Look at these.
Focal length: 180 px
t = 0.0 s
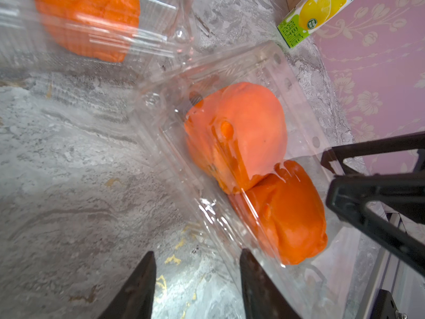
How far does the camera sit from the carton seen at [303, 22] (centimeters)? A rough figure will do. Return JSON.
{"answer_cm": 29}
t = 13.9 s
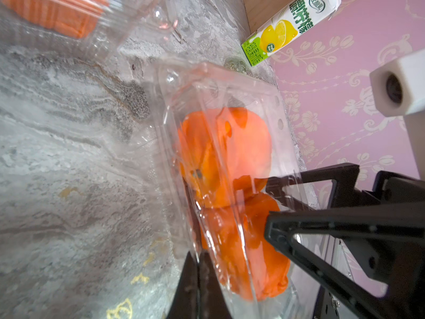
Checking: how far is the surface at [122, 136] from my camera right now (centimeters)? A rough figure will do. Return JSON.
{"answer_cm": 13}
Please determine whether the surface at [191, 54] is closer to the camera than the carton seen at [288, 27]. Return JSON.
{"answer": true}
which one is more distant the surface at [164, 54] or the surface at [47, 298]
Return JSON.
{"answer": "surface at [164, 54]"}
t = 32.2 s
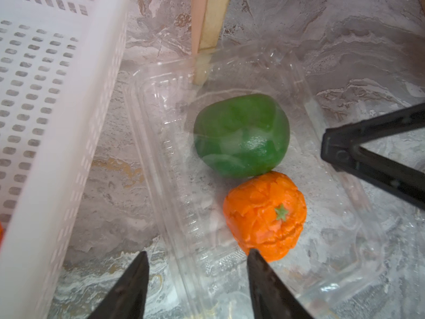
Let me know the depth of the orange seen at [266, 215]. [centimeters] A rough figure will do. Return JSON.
{"answer_cm": 12}
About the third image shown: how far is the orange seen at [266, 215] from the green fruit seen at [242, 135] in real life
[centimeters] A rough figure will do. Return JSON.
{"answer_cm": 5}
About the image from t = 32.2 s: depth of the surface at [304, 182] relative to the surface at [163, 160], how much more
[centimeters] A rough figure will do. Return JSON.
{"answer_cm": 3}
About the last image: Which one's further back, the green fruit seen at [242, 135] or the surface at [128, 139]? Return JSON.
{"answer": "surface at [128, 139]"}
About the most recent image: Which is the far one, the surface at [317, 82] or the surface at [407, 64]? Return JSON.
{"answer": "surface at [407, 64]"}
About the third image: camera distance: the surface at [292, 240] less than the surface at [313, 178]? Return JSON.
{"answer": true}
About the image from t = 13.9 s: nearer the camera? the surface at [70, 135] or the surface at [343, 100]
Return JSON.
{"answer": "surface at [70, 135]"}
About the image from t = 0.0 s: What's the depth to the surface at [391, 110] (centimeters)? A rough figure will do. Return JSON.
{"answer_cm": 41}
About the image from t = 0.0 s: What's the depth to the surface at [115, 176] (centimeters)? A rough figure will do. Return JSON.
{"answer_cm": 12}
